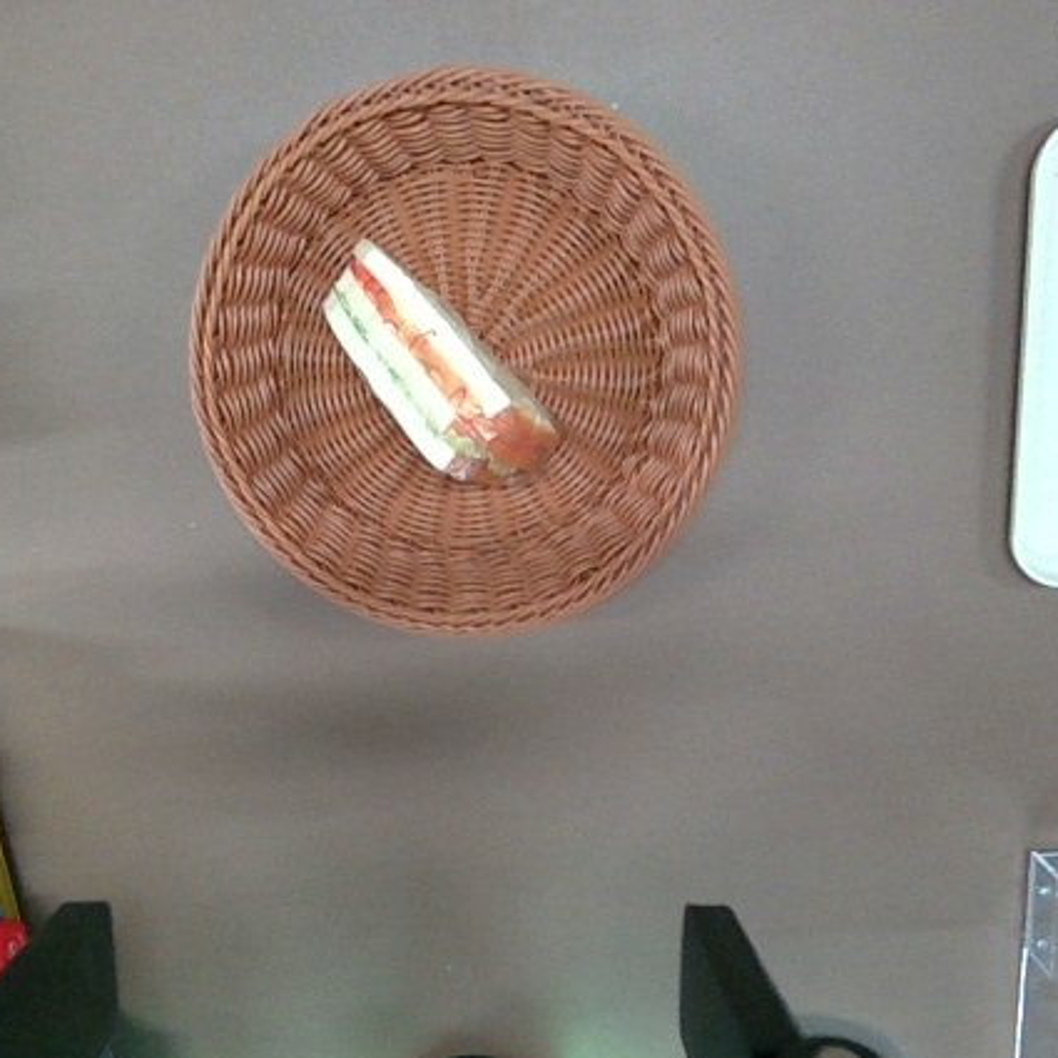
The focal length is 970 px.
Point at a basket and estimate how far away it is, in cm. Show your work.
Pixel: (506, 187)
Opposite edges: (465, 68), (465, 633)
Size in the image = 633 − 68 = 565 px
Actual size ≈ 29.2 cm
Distance = focal length × actual size / size in the image = 970 × 29.2 / 565 = 50.1 cm
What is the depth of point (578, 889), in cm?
66.9
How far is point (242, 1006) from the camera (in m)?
0.709
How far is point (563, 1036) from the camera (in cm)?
70.5
